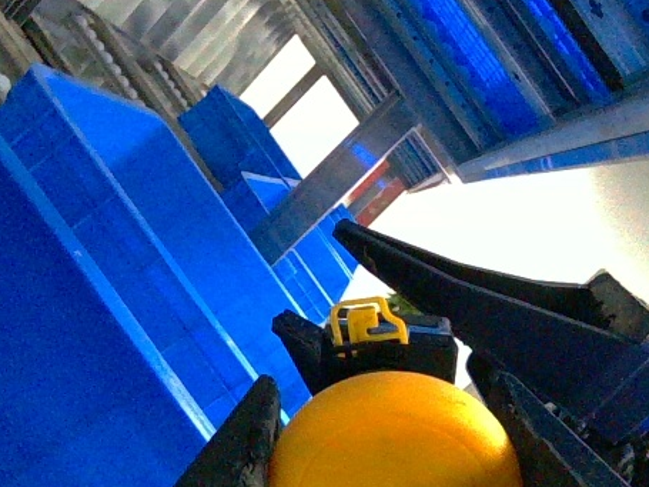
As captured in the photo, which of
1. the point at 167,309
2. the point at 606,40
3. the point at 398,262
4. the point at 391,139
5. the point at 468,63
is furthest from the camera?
the point at 391,139

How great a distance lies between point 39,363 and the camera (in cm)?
35.4

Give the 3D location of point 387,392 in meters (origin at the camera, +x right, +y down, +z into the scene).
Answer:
(0.009, 0.022, 0.084)

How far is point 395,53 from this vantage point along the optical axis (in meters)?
0.84

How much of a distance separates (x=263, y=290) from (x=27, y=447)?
47.2 cm

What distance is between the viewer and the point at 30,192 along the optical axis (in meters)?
0.35

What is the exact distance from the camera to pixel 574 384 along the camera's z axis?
164mm

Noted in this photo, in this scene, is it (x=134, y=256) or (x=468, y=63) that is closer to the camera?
(x=134, y=256)

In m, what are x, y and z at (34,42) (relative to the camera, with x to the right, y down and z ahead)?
(-0.549, -0.380, 1.094)

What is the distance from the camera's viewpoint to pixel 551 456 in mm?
74

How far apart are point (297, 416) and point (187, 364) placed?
437mm

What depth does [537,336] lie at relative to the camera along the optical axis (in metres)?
0.16

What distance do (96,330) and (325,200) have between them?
640 mm

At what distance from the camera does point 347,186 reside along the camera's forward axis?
95.0cm

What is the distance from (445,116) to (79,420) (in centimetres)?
66.5

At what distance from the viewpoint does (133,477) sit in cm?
35.0

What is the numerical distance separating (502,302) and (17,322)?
0.31m

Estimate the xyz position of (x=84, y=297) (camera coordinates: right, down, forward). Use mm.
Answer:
(-147, 33, 347)

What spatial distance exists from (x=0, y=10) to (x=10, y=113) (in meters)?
0.64

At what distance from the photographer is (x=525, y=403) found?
8.6cm

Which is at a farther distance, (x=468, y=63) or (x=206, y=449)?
(x=468, y=63)

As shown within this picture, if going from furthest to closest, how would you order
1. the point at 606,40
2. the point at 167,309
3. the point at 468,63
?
1. the point at 468,63
2. the point at 167,309
3. the point at 606,40

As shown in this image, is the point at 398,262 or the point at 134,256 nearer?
the point at 398,262
